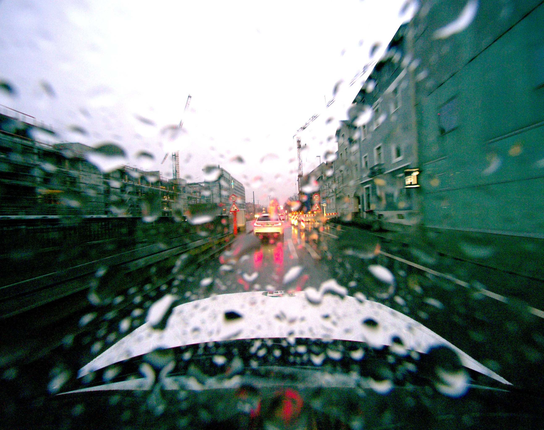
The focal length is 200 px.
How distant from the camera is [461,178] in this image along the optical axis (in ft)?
38.7

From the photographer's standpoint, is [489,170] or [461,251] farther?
[489,170]

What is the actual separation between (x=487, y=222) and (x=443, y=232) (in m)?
1.83

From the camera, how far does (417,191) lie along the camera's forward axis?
1541cm

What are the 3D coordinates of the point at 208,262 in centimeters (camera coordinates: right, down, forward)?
(-217, 154, 656)

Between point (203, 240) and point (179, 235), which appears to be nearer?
point (179, 235)

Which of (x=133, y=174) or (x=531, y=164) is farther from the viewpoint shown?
(x=133, y=174)

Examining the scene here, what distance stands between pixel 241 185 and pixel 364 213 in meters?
16.9

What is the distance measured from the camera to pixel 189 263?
5995 mm

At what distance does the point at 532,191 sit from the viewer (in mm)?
8483

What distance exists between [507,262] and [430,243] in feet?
10.4

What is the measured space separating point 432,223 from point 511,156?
5.99 meters

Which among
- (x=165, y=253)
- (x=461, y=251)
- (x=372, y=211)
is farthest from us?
(x=372, y=211)

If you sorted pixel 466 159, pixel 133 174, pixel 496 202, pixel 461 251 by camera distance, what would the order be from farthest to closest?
pixel 133 174 → pixel 466 159 → pixel 496 202 → pixel 461 251

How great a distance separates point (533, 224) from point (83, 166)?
68152 millimetres

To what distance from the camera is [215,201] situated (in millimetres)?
15746

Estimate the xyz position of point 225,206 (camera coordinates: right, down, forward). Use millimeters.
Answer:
(-3892, -580, 15892)

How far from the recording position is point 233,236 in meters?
11.9

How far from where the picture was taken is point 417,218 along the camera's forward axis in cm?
1544

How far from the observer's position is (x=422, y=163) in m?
15.0

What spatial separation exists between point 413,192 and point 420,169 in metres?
1.77

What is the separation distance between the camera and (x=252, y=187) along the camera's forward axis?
16069 mm

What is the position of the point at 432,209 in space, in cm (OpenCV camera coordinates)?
(1101, -28, 1431)
